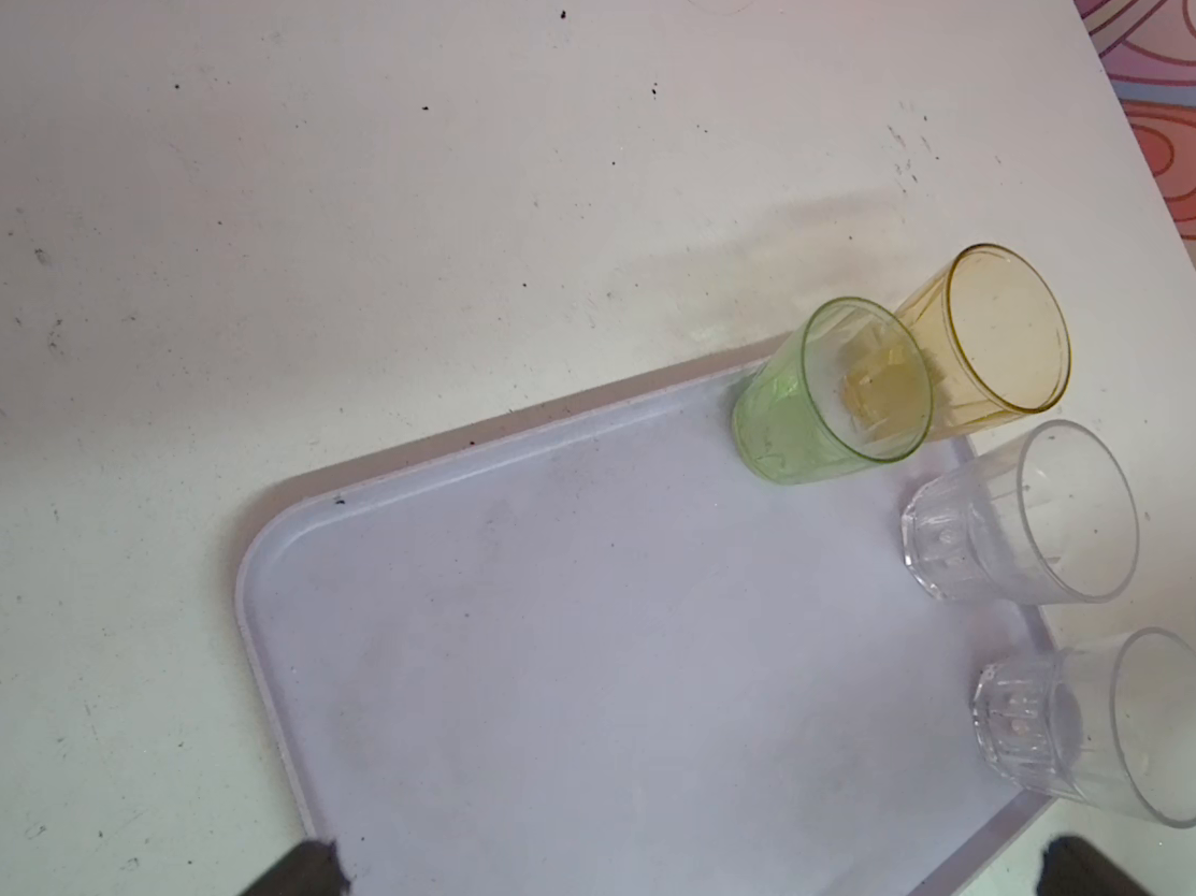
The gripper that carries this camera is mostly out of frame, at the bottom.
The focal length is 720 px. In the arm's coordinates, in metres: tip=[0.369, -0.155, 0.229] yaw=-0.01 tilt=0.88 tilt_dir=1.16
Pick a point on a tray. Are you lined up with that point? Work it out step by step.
Tray: at (615, 672)
Going straight down, the gripper lands at: (440, 788)
Error right in the picture ≈ 0.070 m
Error up in the picture ≈ 0.043 m
Picture right, in the arm's axes = (cos(yaw), sin(yaw)) = (cos(-0.01), sin(-0.01)) = (1.000, -0.010)
Picture up, in the arm's axes = (-sin(yaw), cos(yaw)) = (0.010, 1.000)
Move = error right × picture right + error up × picture up = 0.070 × (1.000, -0.010) + 0.043 × (0.010, 1.000) = (0.070, 0.042) m
New position = tip + move = (0.369, -0.155) + (0.070, 0.042) = (0.439, -0.113) m
Distance to move = √(0.070² + 0.042²) = 0.082 m
Lined up (within 0.02 m)? 0.082 ≥ 0.02, so no
